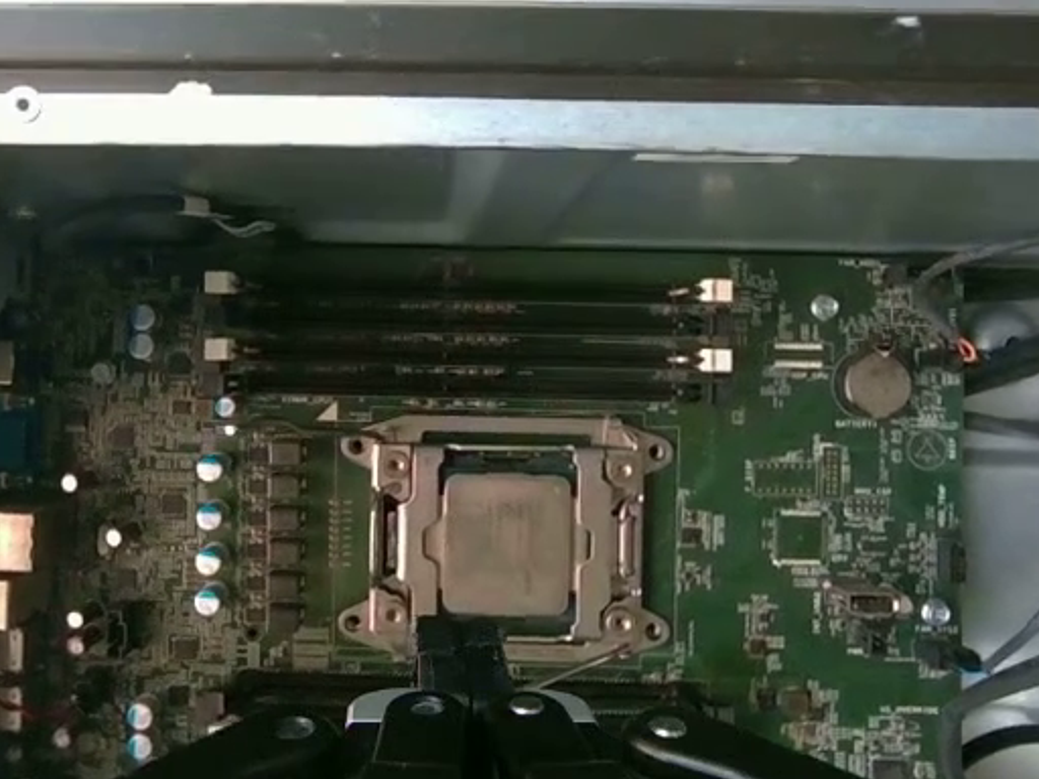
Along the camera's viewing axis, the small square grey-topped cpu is 24.4 centimetres out.
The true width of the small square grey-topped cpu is 3.9 centimetres.
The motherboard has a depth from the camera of 25.0 centimetres.
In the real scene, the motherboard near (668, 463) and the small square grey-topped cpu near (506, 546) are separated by 5.7 centimetres, point to point.
